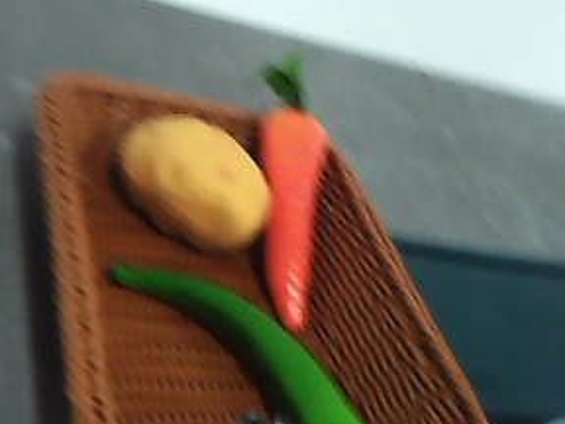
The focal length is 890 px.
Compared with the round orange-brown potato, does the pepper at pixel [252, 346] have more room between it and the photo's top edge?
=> yes
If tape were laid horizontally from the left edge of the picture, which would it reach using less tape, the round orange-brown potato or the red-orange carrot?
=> the round orange-brown potato
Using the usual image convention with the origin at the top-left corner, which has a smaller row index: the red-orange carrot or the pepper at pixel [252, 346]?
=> the red-orange carrot
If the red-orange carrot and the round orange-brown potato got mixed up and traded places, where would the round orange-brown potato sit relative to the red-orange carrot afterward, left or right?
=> right
